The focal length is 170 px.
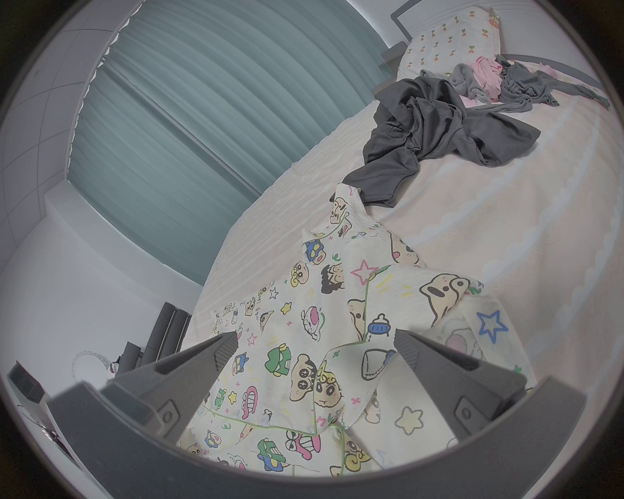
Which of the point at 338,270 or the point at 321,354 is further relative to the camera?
the point at 338,270

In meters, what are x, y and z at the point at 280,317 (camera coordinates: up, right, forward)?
(-0.106, -0.049, 0.251)

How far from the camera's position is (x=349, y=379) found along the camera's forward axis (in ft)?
0.354

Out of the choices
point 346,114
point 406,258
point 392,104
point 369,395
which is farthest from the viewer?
point 346,114

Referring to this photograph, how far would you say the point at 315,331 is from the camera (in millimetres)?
189

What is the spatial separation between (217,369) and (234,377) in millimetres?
252

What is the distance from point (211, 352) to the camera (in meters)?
0.063

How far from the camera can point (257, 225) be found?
0.714 metres

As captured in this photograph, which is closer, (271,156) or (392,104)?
(392,104)

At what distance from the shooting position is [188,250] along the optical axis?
5.764 feet

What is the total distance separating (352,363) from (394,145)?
0.331m

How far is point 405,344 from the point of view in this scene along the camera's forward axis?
7.9cm

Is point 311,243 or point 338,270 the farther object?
point 311,243

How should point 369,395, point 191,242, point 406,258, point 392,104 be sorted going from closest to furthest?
point 369,395 < point 406,258 < point 392,104 < point 191,242

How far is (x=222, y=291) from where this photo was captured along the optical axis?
0.552 m

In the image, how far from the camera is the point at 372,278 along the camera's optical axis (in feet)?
0.497

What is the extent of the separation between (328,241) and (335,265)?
6.5 centimetres

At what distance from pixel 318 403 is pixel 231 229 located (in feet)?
4.426

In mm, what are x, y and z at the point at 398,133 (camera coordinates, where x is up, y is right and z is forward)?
(209, 155, 244)

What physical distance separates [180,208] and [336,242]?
71.99 inches

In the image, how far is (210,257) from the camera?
1.866 meters

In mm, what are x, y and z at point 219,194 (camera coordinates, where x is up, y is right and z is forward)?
(509, -845, 1376)
